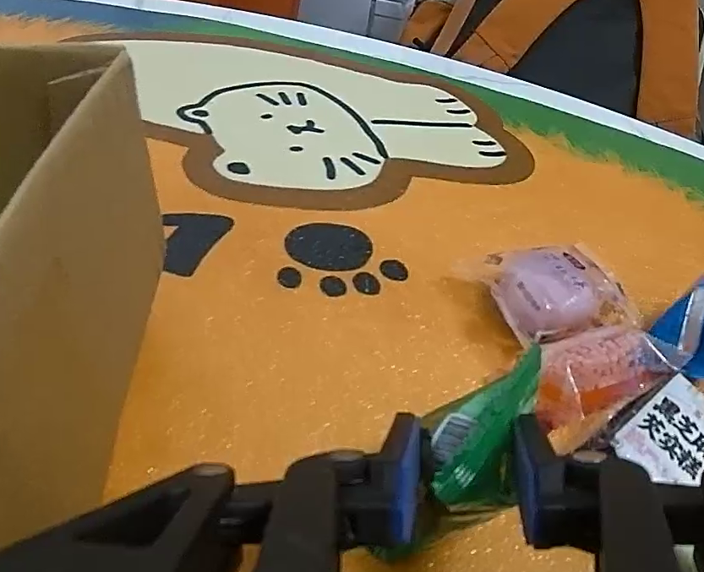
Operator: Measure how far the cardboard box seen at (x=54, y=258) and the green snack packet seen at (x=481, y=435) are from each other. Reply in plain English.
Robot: I'd say 102 millimetres.
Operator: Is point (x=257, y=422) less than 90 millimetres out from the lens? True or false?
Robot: false
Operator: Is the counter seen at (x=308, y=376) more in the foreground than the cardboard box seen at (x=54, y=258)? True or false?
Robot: false
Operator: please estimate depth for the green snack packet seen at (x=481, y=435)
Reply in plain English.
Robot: Looks like 136 millimetres.
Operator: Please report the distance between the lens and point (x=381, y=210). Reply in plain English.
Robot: 291 millimetres, roughly.
